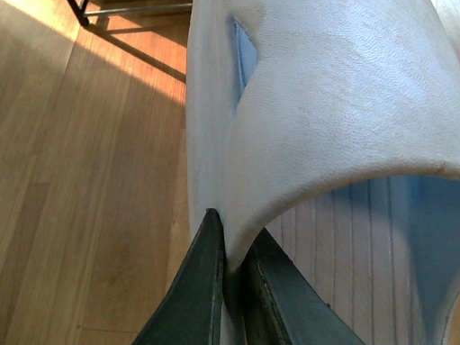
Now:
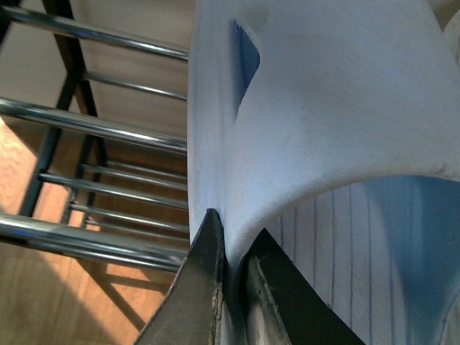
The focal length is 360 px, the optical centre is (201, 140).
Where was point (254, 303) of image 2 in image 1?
on the gripper
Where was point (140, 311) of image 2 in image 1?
hidden
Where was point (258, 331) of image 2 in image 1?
on the gripper
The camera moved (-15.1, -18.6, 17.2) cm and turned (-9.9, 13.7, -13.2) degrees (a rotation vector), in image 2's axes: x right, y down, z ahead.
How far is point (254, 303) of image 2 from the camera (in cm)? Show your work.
In image 1: it moves with the camera, so can't triangulate
Depth ~ 7.2 cm
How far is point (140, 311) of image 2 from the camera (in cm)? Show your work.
In image 1: hidden, so can't triangulate
Depth ~ 64.7 cm
